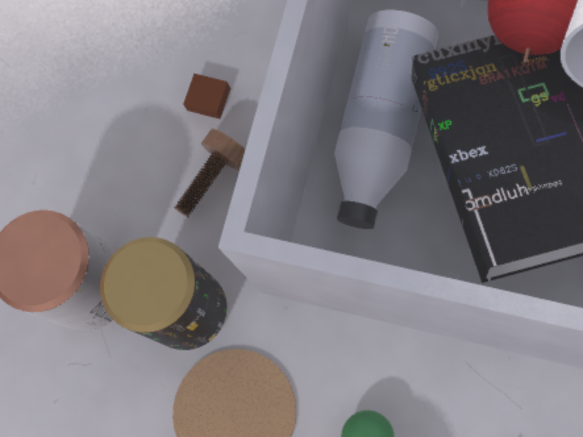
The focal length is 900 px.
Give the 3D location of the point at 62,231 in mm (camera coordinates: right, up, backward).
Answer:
(-163, -9, -647)

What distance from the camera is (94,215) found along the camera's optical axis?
0.765 meters

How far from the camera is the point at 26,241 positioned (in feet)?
2.128

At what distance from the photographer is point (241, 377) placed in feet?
2.336

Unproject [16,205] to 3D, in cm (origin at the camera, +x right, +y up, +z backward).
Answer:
(-23.4, 1.1, -77.6)

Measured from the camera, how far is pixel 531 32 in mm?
612

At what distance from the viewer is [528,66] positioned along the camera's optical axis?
65.8 centimetres

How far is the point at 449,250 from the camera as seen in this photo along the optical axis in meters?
0.717

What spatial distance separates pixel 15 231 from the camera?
0.652 metres

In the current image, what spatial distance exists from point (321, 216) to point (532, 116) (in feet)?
0.621

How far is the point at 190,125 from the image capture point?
0.774 metres
